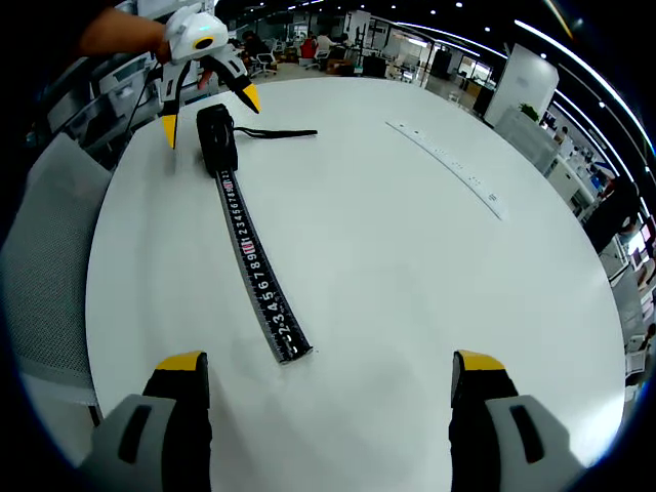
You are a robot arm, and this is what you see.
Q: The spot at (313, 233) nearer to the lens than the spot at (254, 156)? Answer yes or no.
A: yes
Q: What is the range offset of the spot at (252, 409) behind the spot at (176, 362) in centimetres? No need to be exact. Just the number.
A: 4
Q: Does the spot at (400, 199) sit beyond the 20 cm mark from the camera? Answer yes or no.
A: yes
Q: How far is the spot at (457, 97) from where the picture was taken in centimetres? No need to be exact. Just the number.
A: 355
